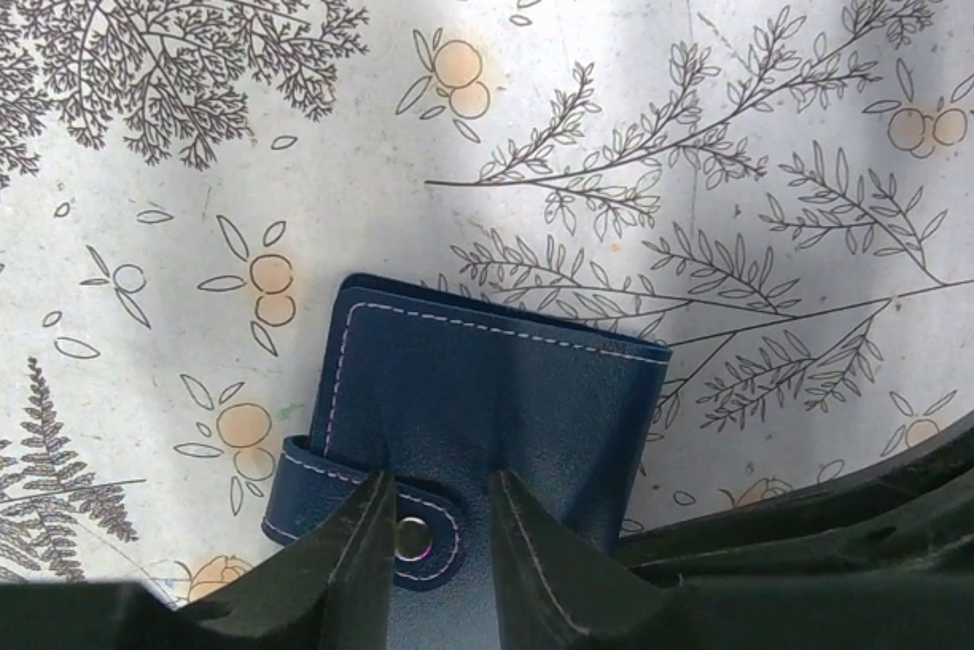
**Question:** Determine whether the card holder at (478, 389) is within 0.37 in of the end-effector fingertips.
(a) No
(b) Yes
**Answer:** a

